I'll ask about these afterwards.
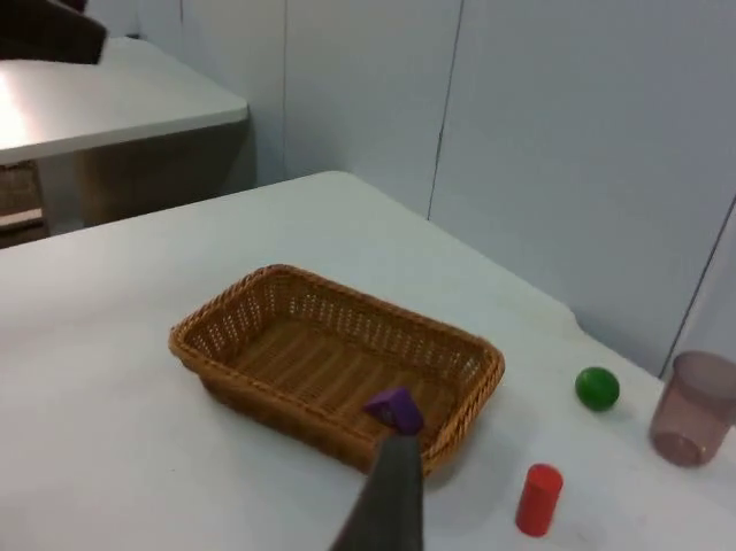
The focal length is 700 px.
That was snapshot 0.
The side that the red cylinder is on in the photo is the right.
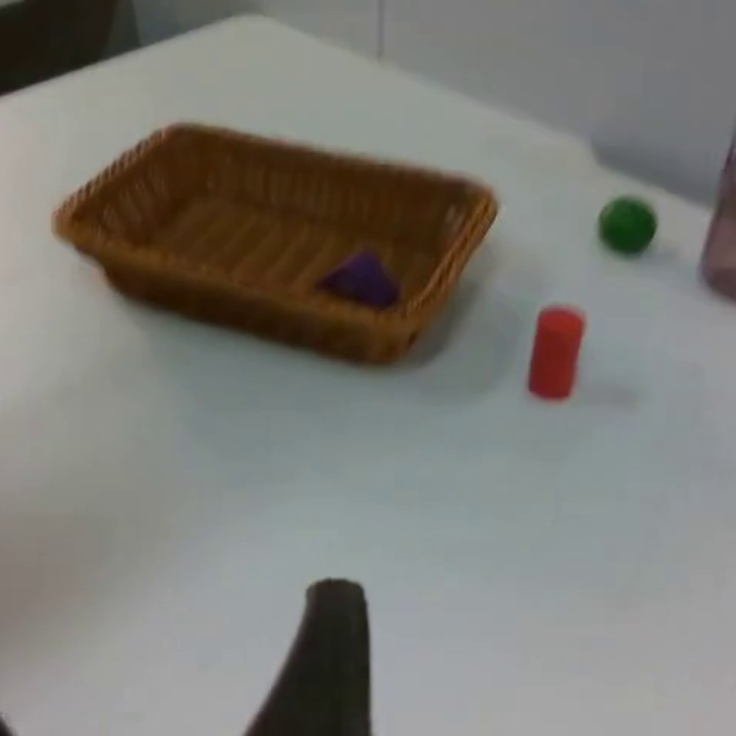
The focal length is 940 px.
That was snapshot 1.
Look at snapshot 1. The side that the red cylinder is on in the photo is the right.
